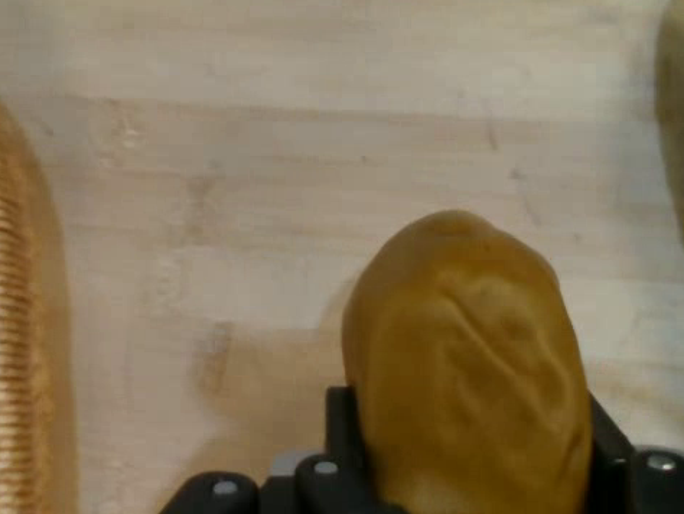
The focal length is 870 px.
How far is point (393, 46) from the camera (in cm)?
29.3
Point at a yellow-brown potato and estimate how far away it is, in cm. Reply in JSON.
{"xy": [469, 386], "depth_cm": 15.0}
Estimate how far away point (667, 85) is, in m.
0.28
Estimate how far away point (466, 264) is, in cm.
15.7
